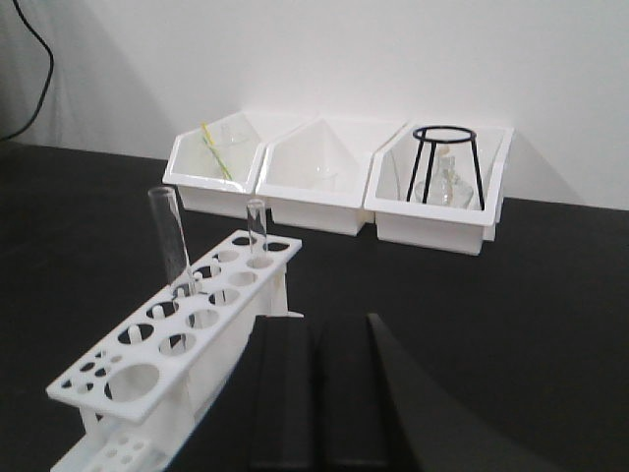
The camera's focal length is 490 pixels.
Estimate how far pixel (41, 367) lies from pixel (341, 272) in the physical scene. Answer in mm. Close to 319 mm.
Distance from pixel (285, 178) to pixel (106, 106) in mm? Estimated: 534 mm.
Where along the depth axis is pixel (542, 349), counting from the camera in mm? Pixel (542, 349) sits about 445 mm away.
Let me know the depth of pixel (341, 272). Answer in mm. 579 mm, roughly.
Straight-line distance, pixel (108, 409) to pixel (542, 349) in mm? Around 365 mm.
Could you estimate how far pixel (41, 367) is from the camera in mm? I'd say 447 mm.
